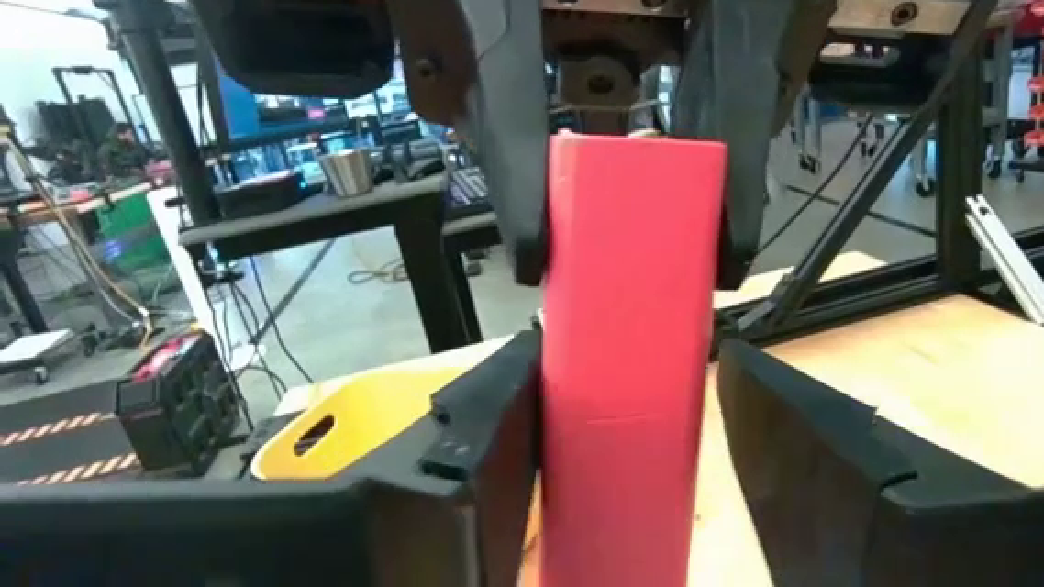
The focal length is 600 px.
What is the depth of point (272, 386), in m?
2.516
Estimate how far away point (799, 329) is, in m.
0.605
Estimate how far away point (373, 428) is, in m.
0.491
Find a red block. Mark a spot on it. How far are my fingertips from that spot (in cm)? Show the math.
Where the fingertips would meet: at (647, 366), depth ≈ 11.0 cm
Red block: at (633, 230), depth ≈ 9.0 cm
Ahead = object depth - fingertip depth = 9.0 - 11.0 = -2.0 cm
Right of the fingertips ≈ -0.4 cm
Down from the fingertips ≈ -2.4 cm
Distance = √(ahead² + right² + down²) = √((-2.0)² + (-0.4)² + (-2.4)²) = 3.1 cm
